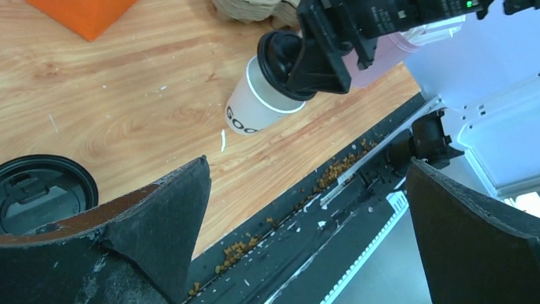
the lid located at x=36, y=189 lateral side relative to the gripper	Left.
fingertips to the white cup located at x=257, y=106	28.1 cm.
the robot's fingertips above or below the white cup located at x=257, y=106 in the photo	Below.
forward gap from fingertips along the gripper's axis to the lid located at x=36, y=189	7.2 cm.
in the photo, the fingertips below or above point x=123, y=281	Above.
